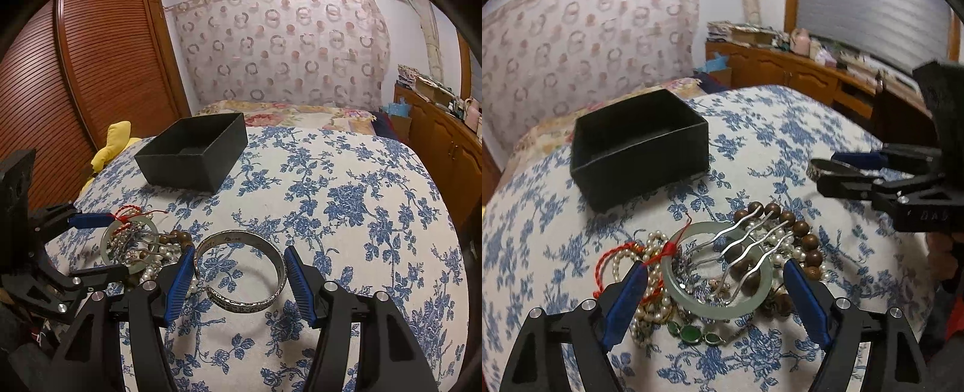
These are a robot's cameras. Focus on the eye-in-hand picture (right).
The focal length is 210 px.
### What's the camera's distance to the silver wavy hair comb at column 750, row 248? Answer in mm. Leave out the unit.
136

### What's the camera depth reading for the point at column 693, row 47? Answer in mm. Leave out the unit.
1762

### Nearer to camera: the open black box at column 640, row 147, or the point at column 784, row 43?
open black box at column 640, row 147

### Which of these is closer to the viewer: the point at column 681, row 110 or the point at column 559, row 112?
point at column 681, row 110

